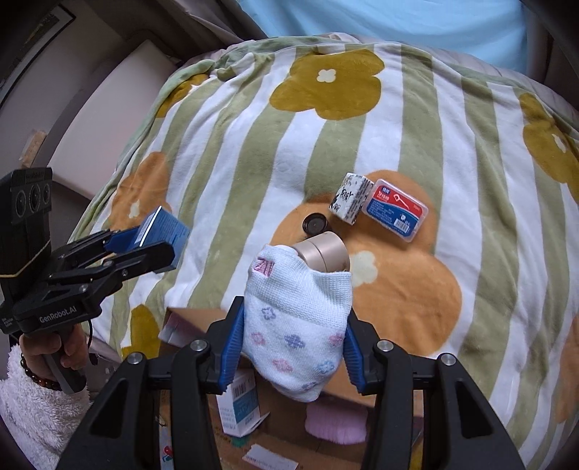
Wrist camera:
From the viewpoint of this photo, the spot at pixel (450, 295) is 19.1 centimetres away.
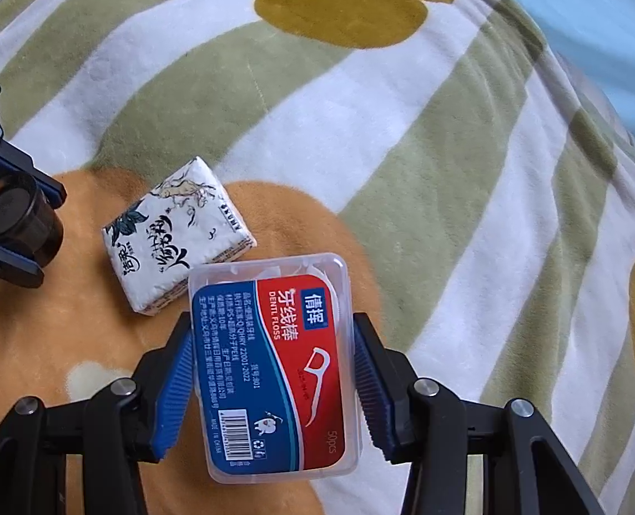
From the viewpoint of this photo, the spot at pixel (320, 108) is 17.5 centimetres away.
